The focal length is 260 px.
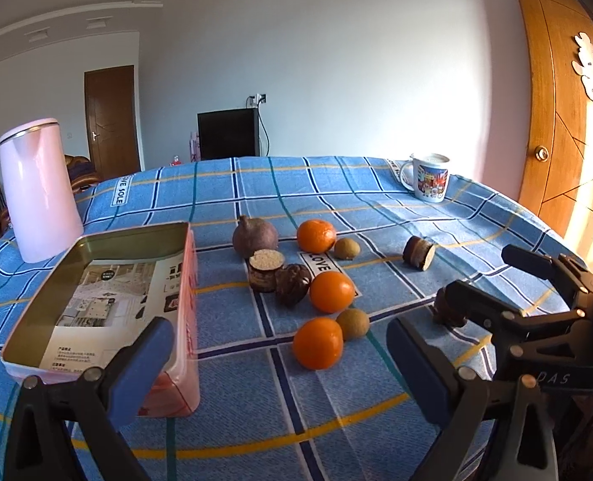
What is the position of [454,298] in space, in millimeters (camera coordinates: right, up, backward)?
(95, -33, -130)

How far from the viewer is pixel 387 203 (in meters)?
0.470

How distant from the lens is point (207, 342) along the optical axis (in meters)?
0.181

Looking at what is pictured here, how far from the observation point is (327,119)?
4.673 ft

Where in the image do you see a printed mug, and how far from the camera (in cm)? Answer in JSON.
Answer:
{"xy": [430, 177], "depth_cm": 48.6}

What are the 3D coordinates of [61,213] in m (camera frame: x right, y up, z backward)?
(-0.368, 0.046, -0.277)

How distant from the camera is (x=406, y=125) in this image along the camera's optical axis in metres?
1.135

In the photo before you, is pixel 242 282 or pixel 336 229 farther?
pixel 336 229

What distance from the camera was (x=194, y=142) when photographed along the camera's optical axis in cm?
224.1

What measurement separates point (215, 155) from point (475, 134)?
1859 millimetres

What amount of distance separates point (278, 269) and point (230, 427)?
14.1cm

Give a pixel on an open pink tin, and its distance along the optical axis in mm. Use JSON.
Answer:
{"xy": [110, 295], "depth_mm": 212}

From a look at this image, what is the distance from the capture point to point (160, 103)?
2752 millimetres

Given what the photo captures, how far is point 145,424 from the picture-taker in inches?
4.27

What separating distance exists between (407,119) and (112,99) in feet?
13.968

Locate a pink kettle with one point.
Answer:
(38, 185)

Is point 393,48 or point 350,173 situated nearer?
point 350,173

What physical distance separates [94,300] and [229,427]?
0.634 feet

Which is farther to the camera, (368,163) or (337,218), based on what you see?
(368,163)

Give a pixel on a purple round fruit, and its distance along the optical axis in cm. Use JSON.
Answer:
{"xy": [255, 236], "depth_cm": 26.7}

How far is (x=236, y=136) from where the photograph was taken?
1.739m
